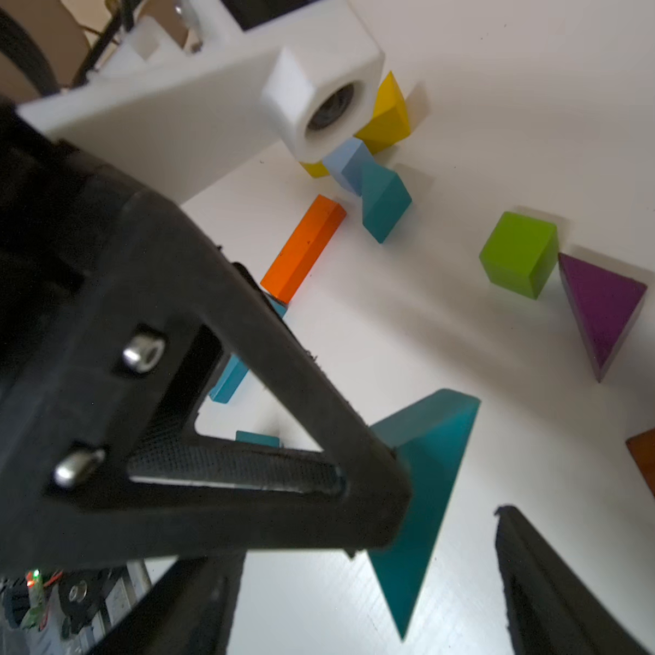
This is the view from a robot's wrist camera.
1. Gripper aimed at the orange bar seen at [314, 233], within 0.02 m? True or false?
false
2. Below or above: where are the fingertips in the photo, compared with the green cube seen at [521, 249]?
below
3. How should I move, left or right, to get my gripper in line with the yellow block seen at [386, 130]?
right
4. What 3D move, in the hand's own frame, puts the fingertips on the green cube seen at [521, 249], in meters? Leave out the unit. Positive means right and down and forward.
(+0.081, -0.033, +0.126)
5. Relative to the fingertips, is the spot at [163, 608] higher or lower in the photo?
lower
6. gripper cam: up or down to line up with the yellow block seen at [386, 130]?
up
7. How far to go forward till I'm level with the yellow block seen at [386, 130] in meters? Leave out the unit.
0.271
